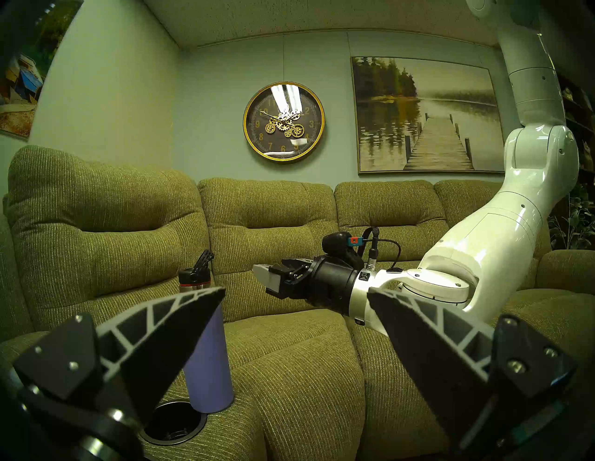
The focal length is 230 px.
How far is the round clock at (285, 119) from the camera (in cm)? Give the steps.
True size ≈ 58.4 cm
Opposite edges: (256, 151), (312, 92)
Size in pixels = √((312 - 256)² + (151 - 92)²) = 81 px
Distance from the camera = focal length × true size / size in pixels = 230 × 58.4 / 81 = 165.8 cm
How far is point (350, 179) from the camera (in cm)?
161.9
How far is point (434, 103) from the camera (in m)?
1.466
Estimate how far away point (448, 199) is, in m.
1.165
